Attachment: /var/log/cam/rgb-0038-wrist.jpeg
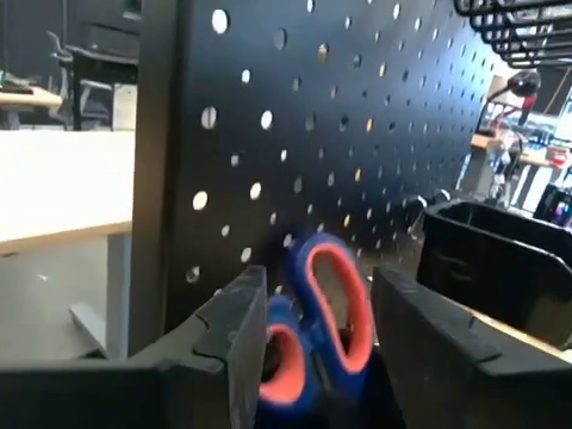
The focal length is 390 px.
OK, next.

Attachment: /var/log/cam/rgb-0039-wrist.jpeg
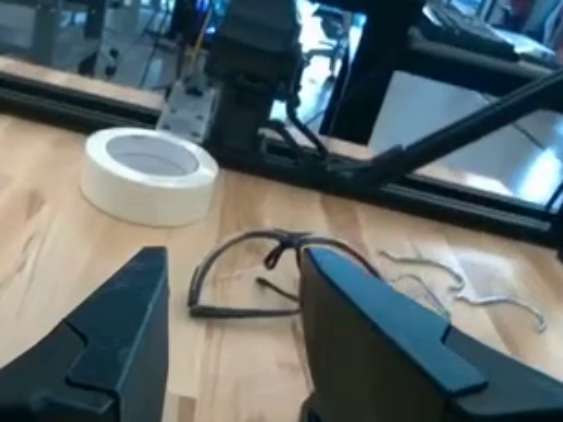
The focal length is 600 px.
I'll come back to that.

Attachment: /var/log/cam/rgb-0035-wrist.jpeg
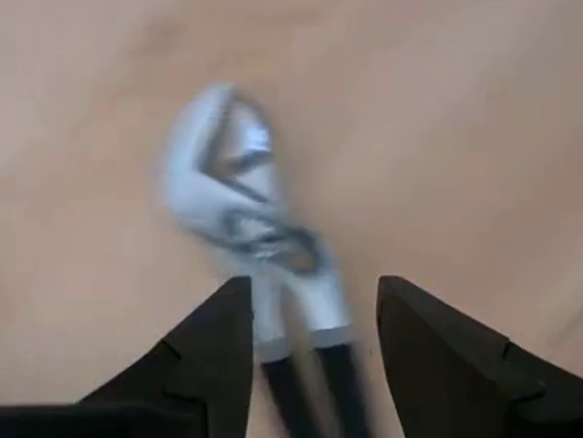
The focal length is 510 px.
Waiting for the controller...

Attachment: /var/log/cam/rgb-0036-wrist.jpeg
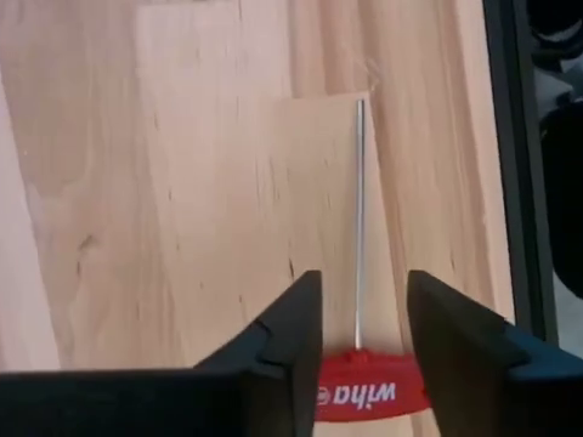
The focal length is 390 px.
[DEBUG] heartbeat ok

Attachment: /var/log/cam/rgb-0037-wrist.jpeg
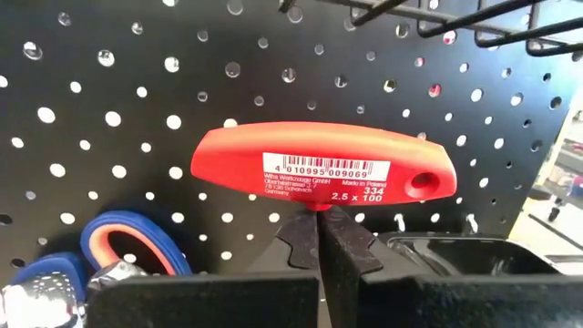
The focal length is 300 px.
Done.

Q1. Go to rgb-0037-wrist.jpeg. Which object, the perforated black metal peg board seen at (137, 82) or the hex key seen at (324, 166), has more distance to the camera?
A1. perforated black metal peg board

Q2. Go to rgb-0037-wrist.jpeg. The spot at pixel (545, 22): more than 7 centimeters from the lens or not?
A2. yes

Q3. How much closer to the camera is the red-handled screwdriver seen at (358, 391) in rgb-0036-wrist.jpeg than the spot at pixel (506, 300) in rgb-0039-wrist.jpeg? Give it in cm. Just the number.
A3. 39.7

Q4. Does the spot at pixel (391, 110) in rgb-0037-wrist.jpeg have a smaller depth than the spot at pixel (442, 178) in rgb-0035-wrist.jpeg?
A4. yes

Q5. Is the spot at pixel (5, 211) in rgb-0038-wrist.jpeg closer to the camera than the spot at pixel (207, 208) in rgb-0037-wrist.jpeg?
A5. no

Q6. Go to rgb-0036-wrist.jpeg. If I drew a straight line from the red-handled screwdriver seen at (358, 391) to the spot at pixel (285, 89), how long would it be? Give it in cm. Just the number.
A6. 11.9

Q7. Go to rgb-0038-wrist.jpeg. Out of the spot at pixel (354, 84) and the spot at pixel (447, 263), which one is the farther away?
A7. spot at pixel (447, 263)

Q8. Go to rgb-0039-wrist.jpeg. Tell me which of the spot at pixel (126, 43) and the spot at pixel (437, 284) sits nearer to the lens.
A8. spot at pixel (437, 284)

